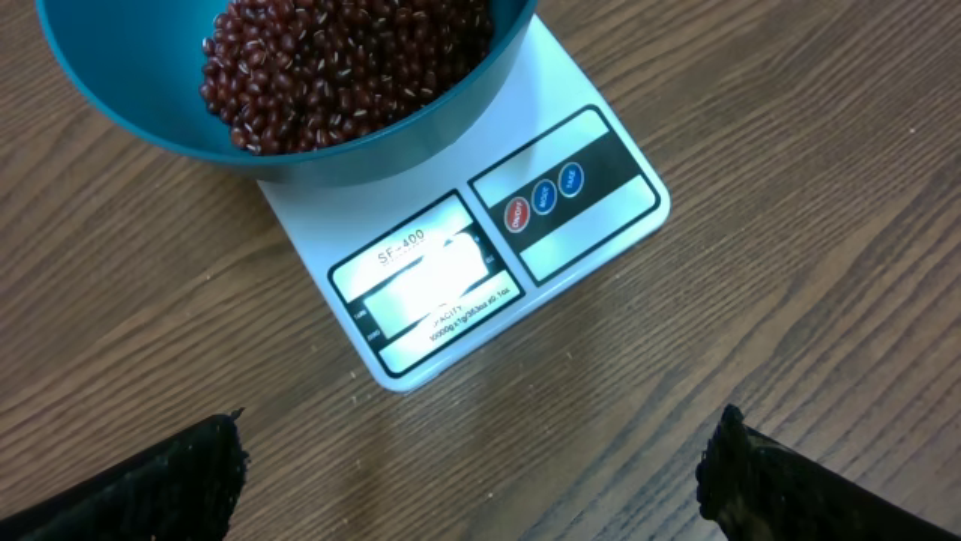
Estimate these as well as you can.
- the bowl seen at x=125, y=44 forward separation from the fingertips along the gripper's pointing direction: 12.2 cm
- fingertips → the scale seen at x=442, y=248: 12.6 cm
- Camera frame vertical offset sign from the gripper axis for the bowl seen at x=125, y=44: up
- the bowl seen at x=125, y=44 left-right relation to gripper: left
